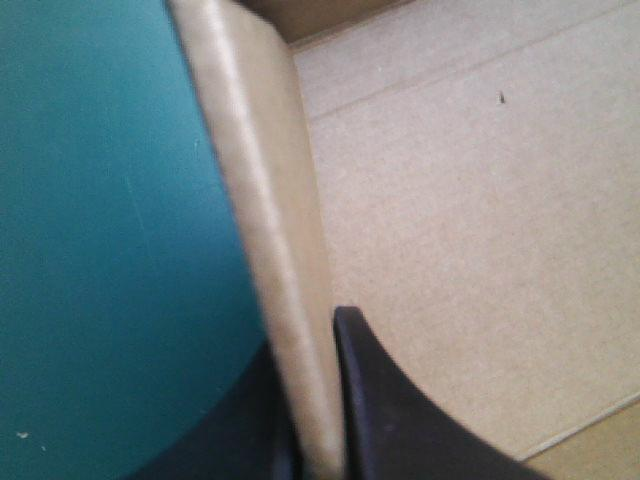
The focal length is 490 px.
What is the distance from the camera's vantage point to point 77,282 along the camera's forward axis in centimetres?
26.5

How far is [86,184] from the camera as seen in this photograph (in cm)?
26.9

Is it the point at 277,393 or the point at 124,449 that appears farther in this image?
the point at 124,449

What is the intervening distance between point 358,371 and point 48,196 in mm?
238

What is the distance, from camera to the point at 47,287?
26.4cm

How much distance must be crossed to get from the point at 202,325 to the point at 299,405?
0.204 m

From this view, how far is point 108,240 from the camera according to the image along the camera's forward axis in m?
0.268

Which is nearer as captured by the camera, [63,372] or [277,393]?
[277,393]

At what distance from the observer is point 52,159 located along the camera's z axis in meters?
0.269

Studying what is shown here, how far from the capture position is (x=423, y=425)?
0.229 feet

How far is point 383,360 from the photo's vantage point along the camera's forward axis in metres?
0.090

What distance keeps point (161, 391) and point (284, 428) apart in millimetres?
219

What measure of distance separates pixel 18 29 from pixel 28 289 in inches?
5.55

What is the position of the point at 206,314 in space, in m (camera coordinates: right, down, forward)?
(-0.060, 0.054, 0.270)

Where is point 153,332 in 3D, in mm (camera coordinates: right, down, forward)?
(-87, 63, 267)

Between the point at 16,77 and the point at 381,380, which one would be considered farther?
the point at 16,77

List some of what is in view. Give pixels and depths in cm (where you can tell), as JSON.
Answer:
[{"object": "teal-green cover", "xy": [101, 251], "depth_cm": 26.7}, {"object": "box", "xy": [450, 200]}]

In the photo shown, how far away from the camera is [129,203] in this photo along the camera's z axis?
0.270m
